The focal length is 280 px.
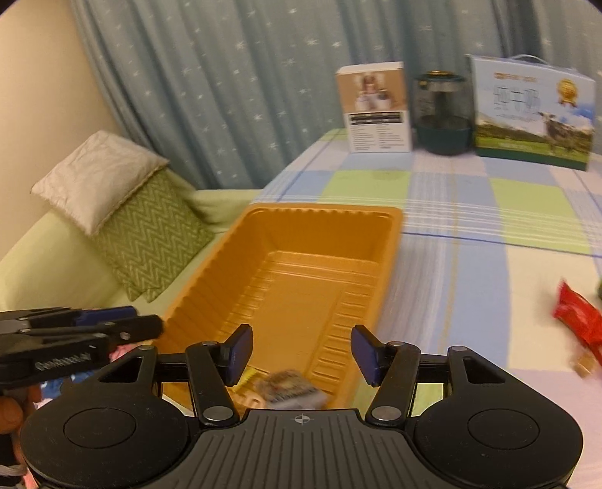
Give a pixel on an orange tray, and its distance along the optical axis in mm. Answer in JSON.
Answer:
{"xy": [390, 235], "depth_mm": 282}

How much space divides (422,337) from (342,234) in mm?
155

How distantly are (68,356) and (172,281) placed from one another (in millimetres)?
953

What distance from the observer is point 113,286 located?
979 millimetres

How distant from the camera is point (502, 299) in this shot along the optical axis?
0.823 ft

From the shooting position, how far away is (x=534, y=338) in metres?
0.204

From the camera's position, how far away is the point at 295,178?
1.875 feet

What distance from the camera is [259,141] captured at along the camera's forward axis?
96.0 cm

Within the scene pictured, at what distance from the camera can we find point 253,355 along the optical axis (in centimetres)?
29.0

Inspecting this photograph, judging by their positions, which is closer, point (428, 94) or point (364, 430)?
point (364, 430)

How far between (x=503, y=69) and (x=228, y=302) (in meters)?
0.598

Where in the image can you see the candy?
[247,380]

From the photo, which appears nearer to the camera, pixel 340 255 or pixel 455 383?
pixel 455 383

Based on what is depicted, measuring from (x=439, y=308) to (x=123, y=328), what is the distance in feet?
0.944

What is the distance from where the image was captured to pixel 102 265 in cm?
92.9

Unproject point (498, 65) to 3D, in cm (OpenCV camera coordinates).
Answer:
(35.1, -33.0, 34.7)

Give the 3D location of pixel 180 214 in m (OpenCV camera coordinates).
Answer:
(-0.460, -0.119, 1.027)

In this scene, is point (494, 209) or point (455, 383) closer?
point (455, 383)

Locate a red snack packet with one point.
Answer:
(582, 323)

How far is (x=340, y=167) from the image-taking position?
0.565 m

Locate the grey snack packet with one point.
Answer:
(293, 387)
